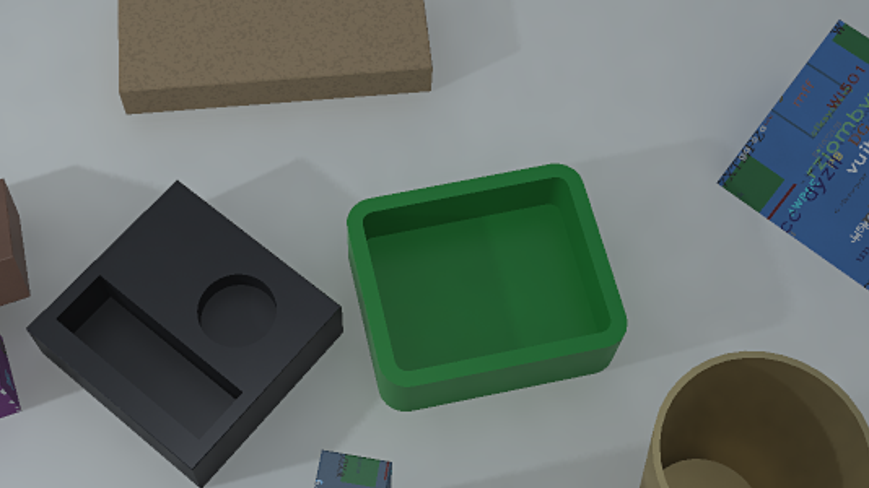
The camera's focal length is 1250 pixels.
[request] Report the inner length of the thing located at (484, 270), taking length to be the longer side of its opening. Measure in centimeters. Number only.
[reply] 11
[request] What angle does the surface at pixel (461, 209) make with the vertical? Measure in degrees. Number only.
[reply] 0
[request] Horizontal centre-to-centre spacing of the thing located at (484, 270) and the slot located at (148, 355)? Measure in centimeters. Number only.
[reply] 17
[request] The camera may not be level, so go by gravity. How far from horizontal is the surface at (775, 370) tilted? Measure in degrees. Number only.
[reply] 82
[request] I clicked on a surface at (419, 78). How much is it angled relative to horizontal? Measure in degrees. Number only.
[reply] 90
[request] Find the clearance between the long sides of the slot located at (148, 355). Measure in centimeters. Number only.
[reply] 3
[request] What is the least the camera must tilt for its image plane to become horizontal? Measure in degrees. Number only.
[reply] 26
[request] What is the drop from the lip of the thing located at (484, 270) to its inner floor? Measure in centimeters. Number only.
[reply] 3
